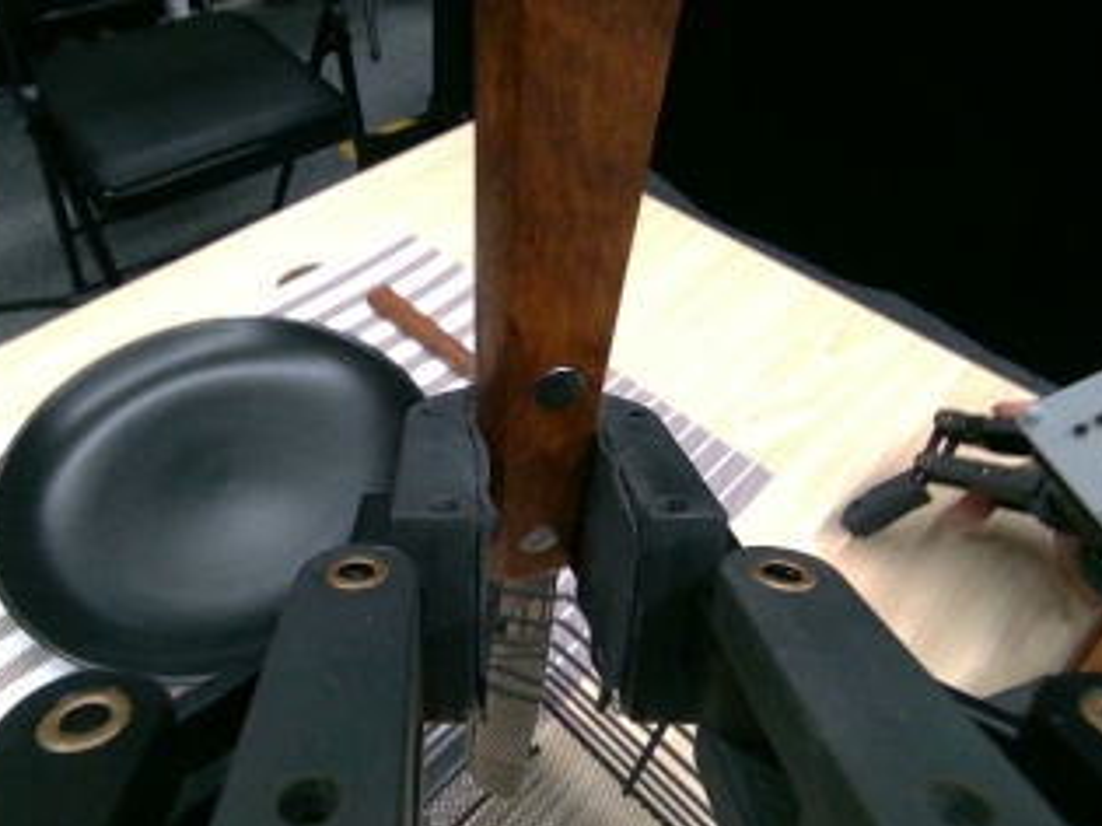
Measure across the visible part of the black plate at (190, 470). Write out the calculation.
True size ≈ 20.0 cm
Edge pixels: (59, 651), (305, 327)
Apparent size = √((305 − 59)² + (651 − 327)²) = 407 px
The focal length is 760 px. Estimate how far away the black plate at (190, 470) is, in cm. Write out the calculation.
Depth = focal length × true size ÷ apparent size = 760 × 20.0 ÷ 407 = 37.3 cm
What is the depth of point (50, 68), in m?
1.139
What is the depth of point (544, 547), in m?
0.109
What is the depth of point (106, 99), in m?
1.082
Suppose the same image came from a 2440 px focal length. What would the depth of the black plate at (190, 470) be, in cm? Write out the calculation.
Depth = focal length × true size ÷ apparent size = 2440 × 20.0 ÷ 407 = 119.9 cm
